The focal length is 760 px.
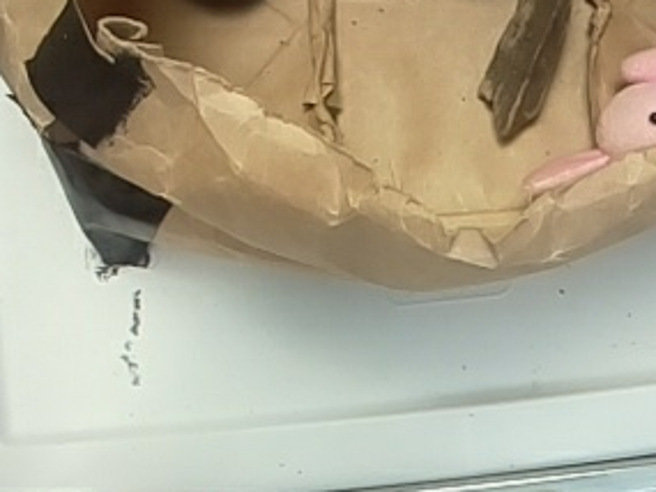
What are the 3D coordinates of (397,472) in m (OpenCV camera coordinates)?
(0.026, 0.086, 0.283)

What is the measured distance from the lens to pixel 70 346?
30.4 centimetres

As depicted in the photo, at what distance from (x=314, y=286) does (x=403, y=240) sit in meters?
0.134

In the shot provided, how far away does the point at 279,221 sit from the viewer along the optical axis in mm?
184

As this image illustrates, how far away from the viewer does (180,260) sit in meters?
0.303

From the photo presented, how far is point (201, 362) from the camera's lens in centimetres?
29.7

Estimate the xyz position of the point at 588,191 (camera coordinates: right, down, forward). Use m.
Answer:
(0.056, -0.012, 0.161)

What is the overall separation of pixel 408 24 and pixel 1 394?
0.219m

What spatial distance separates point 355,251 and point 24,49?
3.80 inches

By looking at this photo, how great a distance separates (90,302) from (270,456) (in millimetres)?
93

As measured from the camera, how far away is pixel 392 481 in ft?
0.930

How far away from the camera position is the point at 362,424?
0.941 ft

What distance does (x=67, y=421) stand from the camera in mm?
301

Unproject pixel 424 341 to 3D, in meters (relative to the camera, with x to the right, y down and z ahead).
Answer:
(0.037, 0.037, 0.289)

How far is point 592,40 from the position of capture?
29.3cm

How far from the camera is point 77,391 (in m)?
0.301

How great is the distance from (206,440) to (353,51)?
0.534 feet

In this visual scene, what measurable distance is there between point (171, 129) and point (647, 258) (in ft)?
0.634
